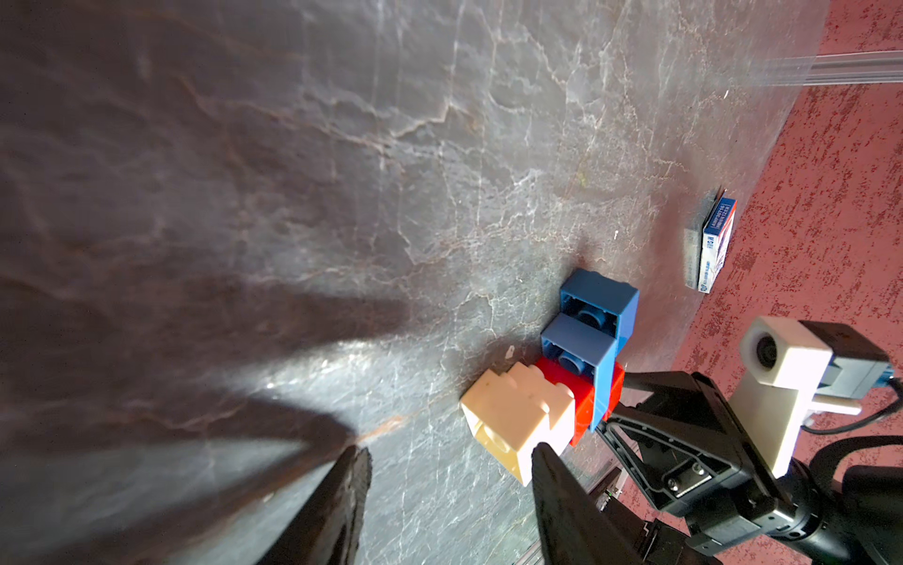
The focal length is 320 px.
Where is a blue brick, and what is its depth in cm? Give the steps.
Position in the image: (578, 346)
Opposite edges: (558, 314), (609, 395)
Span in the image = sqrt((609 - 558)^2 + (395 - 314)^2) = 96 px
Actual span: about 5.0 cm
Distance from the camera = focal length * actual span / span in the image = 320 * 5.0 / 96 = 16.7 cm
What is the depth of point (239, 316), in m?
0.07
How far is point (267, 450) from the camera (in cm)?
8.1
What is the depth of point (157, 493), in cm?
6.7
